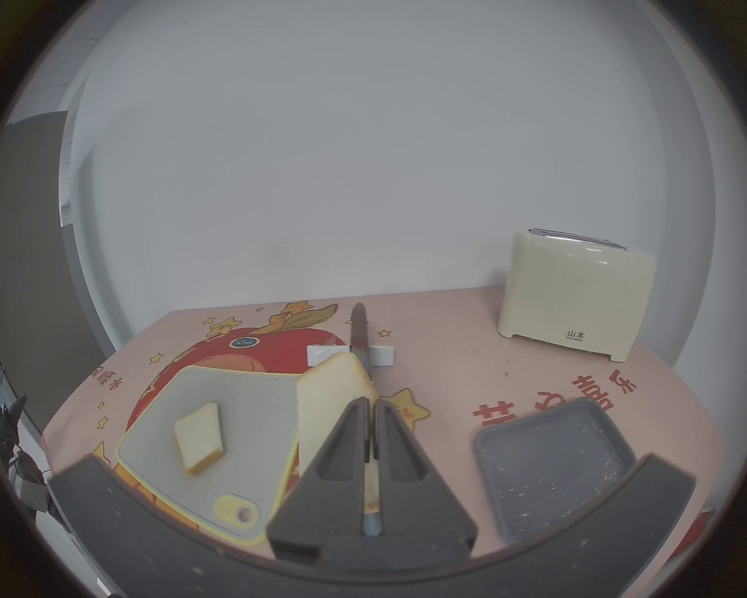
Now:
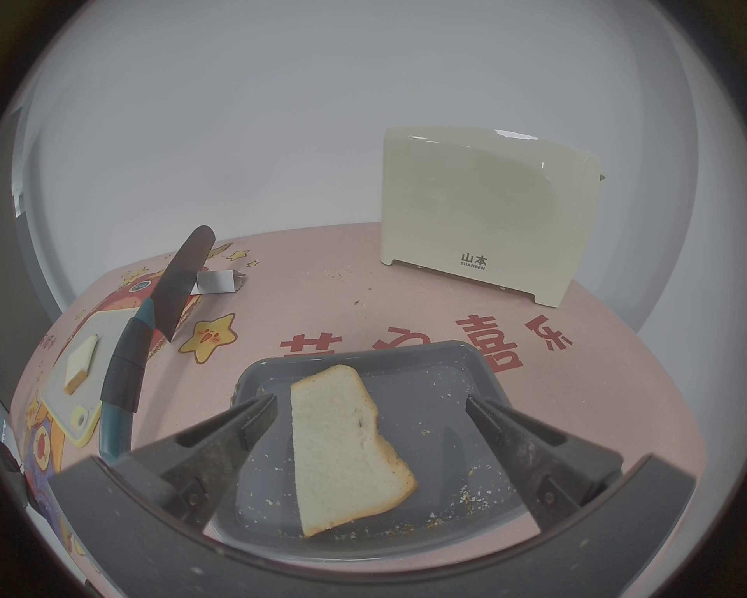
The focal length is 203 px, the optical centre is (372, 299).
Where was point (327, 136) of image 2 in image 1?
[373, 119]
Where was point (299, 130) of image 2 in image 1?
[344, 112]
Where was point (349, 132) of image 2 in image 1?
[395, 116]
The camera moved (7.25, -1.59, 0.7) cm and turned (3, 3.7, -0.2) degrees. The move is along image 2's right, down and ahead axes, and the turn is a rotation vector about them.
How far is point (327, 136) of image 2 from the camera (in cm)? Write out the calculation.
Same point in image 1: (373, 119)
Lens distortion: too large to triangulate
Estimated depth ≈ 33.3 cm
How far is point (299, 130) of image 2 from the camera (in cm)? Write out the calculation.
Same point in image 1: (344, 112)
Lens distortion: too large to triangulate
Estimated depth ≈ 32.2 cm
